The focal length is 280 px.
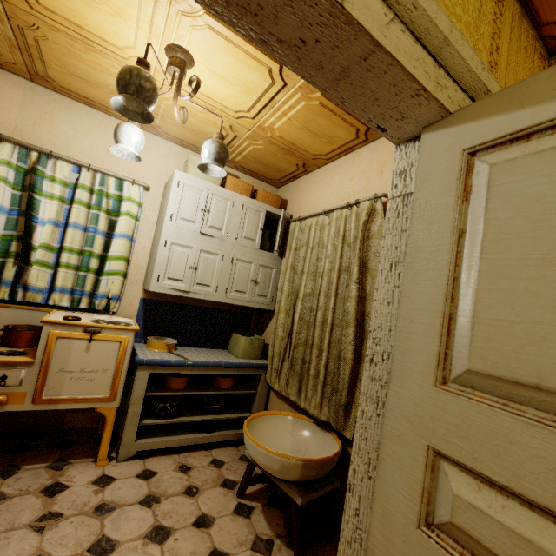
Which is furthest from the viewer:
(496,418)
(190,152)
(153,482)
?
(190,152)

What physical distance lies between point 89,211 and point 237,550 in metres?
2.80

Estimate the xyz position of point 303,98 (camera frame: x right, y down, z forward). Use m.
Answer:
(0.19, -1.30, 2.01)

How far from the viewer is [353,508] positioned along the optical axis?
3.06ft

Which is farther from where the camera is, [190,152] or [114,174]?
[190,152]

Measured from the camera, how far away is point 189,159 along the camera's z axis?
2689 mm

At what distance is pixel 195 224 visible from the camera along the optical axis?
262 centimetres

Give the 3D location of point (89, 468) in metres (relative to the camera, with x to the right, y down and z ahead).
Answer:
(-1.39, 1.41, 2.06)

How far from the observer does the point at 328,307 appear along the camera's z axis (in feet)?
7.62

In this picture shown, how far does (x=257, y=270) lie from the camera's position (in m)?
2.96

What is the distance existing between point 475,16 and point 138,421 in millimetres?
3073

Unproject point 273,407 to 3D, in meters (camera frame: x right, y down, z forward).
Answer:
(-0.05, 1.31, 2.81)

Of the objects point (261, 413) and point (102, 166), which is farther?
point (102, 166)

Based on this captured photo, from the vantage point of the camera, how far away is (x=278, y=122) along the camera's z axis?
2.33 meters

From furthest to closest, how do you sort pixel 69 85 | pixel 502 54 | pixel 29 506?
pixel 69 85 → pixel 29 506 → pixel 502 54

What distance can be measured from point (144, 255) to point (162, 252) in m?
0.49

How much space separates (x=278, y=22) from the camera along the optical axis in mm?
686

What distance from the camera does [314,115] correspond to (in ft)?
7.10

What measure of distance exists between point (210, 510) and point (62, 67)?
339 cm

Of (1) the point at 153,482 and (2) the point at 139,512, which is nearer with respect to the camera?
(2) the point at 139,512

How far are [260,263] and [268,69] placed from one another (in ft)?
5.51

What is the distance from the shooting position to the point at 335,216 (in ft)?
7.93

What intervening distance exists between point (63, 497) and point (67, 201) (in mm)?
2252
